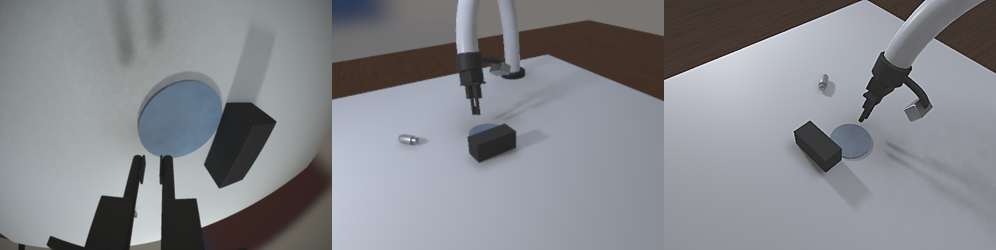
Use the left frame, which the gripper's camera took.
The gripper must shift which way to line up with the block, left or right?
Right.
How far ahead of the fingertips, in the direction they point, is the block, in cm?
3.1 cm.
